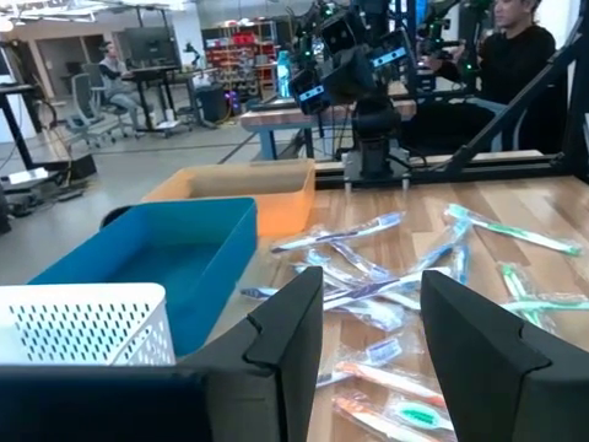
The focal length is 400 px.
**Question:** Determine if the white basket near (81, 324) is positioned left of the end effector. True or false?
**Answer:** true

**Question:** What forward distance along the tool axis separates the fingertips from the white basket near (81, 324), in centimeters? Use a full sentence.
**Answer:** Along where the gripper points, the separation between its tips and the white basket near (81, 324) is 20.5 centimeters.

